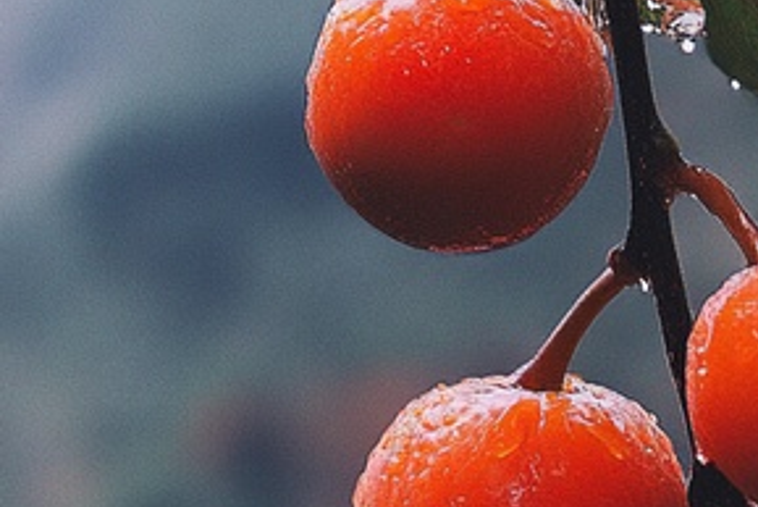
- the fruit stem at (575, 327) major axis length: 0.025 m.
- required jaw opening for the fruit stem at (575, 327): 0.004 m.
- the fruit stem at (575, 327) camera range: 0.500 m.
